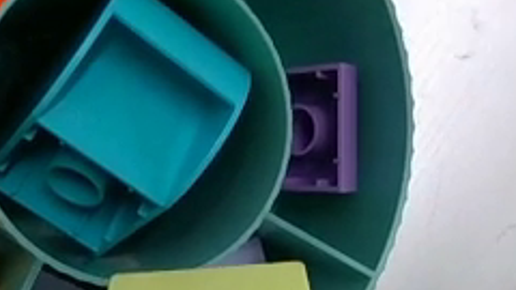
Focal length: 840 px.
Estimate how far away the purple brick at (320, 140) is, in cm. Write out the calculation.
Real size ≈ 3.2 cm
Opposite edges: (320, 65), (320, 194)
Apparent size = 194 - 65 = 129 px
Depth = focal length · real size / apparent size = 840 · 3.2 / 129 = 20.8 cm
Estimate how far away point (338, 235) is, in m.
0.214
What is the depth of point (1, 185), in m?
0.176
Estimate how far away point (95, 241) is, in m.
0.180
